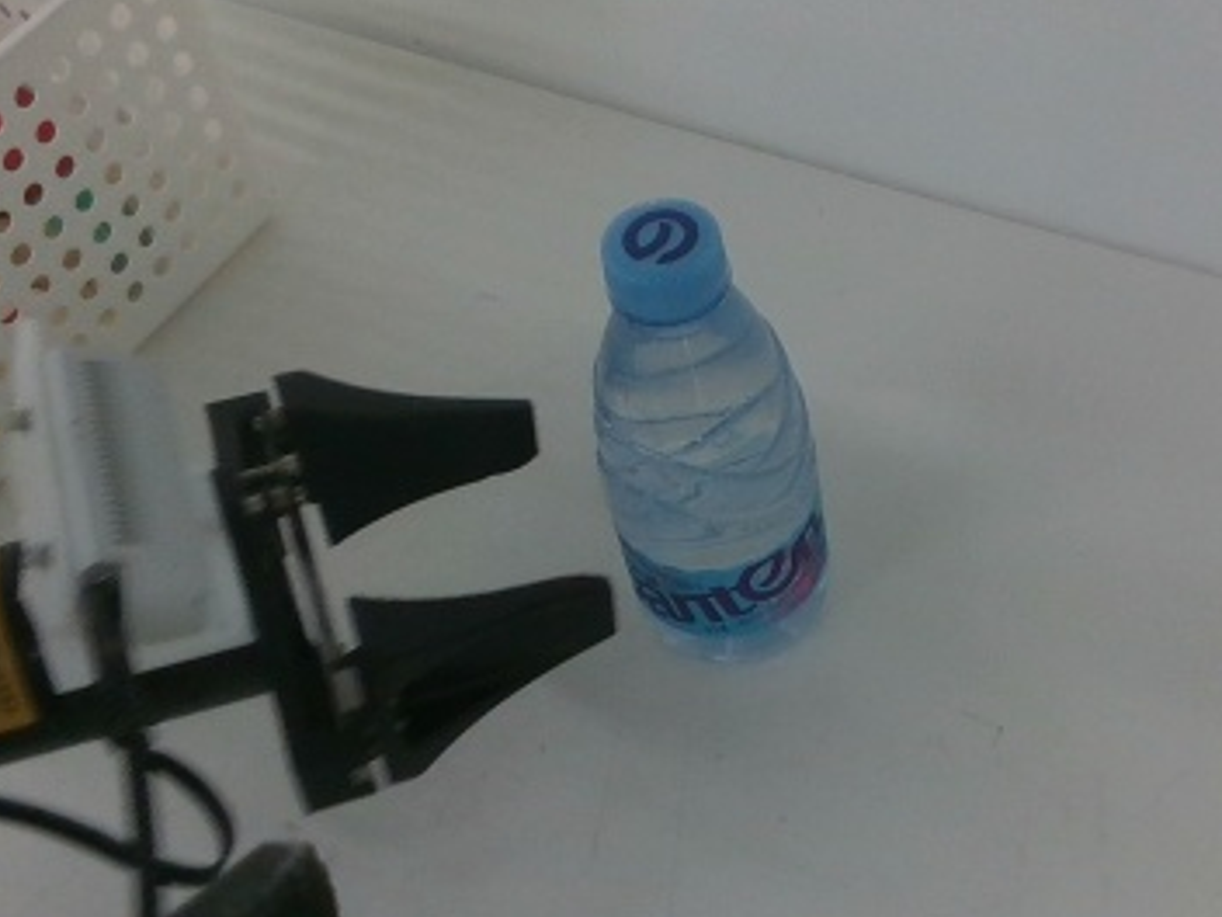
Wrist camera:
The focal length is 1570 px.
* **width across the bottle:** 6.1 centimeters
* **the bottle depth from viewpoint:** 43.3 centimeters
